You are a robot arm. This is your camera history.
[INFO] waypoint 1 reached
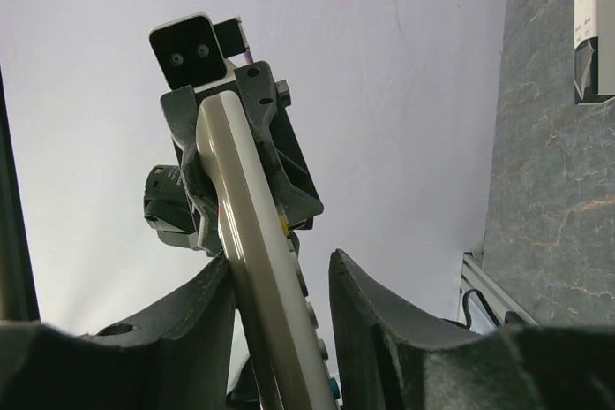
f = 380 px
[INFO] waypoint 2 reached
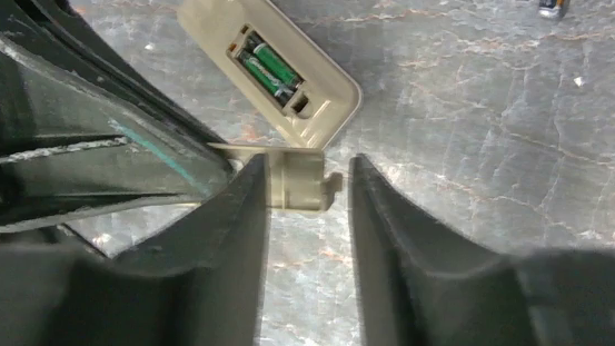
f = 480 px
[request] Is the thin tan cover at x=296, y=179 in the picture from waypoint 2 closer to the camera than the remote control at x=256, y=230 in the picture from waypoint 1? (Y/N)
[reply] N
